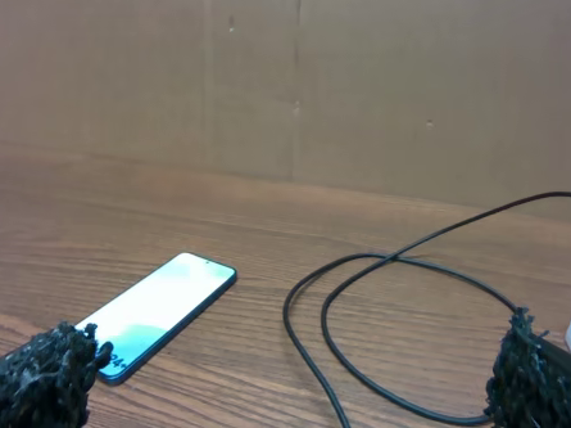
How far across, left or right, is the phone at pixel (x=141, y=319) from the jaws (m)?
Left 0.137 meters
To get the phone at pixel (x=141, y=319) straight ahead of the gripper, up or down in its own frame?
Down
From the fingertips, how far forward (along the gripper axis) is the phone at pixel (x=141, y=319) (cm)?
About 20.9 centimeters
